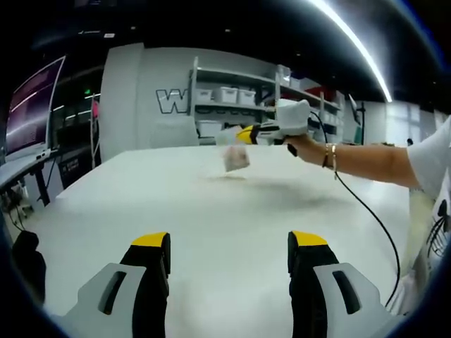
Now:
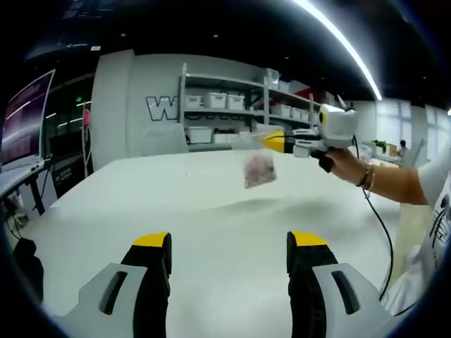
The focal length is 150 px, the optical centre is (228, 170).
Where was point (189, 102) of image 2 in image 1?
[200, 96]
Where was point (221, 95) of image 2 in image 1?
[232, 90]
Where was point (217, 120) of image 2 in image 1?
[227, 115]
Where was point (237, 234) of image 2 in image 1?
[254, 231]
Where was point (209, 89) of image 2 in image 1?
[221, 84]
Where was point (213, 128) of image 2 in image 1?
[223, 122]
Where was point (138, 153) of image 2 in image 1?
[147, 146]
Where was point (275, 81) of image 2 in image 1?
[287, 77]
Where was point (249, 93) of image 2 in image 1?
[259, 88]
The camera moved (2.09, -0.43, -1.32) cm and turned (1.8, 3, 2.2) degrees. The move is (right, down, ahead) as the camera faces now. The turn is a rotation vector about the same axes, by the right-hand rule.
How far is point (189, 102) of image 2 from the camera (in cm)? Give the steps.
Same point in image 1: (200, 96)
Lens distortion: too large to triangulate
Estimated depth ~ 206.7 cm
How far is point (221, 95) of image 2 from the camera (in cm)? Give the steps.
Same point in image 1: (232, 90)
Lens distortion: too large to triangulate
Estimated depth ~ 208.6 cm
